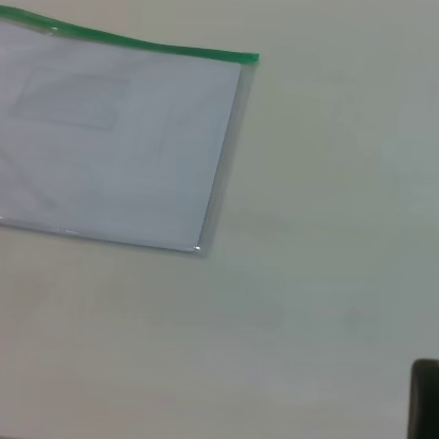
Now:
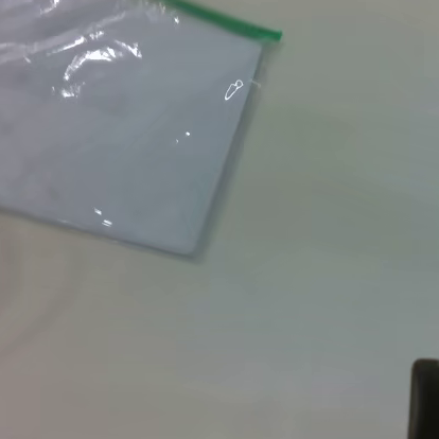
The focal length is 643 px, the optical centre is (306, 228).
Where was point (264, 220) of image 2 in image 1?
[254, 221]
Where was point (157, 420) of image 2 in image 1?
[143, 409]
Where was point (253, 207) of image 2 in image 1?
[243, 209]
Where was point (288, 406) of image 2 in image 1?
[278, 396]
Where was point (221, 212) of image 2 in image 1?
[211, 214]
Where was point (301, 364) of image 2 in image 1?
[290, 355]
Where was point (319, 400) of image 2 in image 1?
[309, 390]
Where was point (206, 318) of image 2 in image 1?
[195, 311]
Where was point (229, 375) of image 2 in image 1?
[218, 366]
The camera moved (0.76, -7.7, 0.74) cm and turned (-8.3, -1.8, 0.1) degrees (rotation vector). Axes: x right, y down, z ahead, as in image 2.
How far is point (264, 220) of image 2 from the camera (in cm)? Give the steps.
Same point in image 1: (254, 221)
Lens distortion: small
With the camera's turn undone = (254, 221) rotated by (8.3, 1.8, -0.1) degrees = (274, 127)
Disparity in y = 127 - 220 = -93 px
Pixels from centre = 127 - 228 = -101 px
Depth = (focal length · move down - pixels from centre · move ahead) / disparity = (643 · (-7.7) - (-101) · 0.74) / (-93) = (-4951.1 - (-74.74)) / (-93) = -4876.36 / (-93) = 52.4 cm
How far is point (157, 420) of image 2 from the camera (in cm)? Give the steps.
Same point in image 1: (143, 409)
Lens distortion: small
With the camera's turn undone = (143, 409) rotated by (8.3, 1.8, -0.1) degrees = (169, 311)
Disparity in y = 311 - 420 = -109 px
Pixels from centre = 311 - 228 = 83 px
Depth = (focal length · move down - pixels from centre · move ahead) / disparity = (643 · (-7.7) - 83 · 0.74) / (-109) = (-4951.1 - 61.42) / (-109) = -5012.52 / (-109) = 46.0 cm
